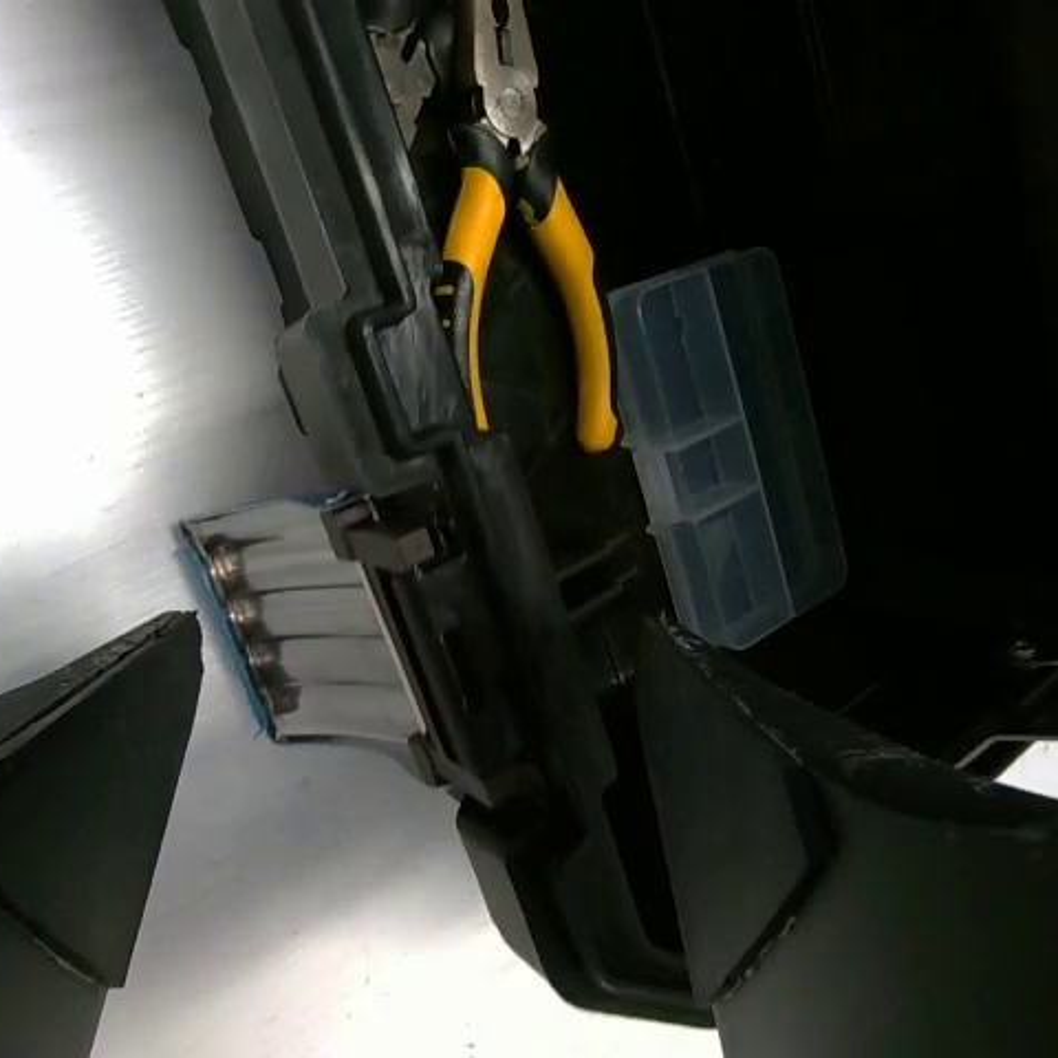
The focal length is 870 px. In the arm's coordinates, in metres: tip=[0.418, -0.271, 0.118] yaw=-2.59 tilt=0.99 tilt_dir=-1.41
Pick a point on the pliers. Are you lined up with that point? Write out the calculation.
Pliers: at (574, 272)
Going straight down, the gripper lands at: (389, 629)
Offset right in the picture: about 0.091 m
Offset up in the picture: about 0.095 m
Picture right, in the arm's axes = (cos(yaw), sin(yaw)) = (cos(-2.59), sin(-2.59)) = (-0.852, -0.524)
Picture up, in the arm's axes = (-sin(yaw), cos(yaw)) = (0.524, -0.852)
Move = offset right * picture right + offset up * picture up = 0.091 * (-0.852, -0.524) + 0.095 * (0.524, -0.852) = (-0.028, -0.129) m
New position = tip + move = (0.418, -0.271) + (-0.028, -0.129) = (0.390, -0.400) m
Distance to move = sqrt((-0.028)^2 + (-0.129)^2) = 0.132 m
Lined up (within 0.02 m)? 0.132 >= 0.02, so no
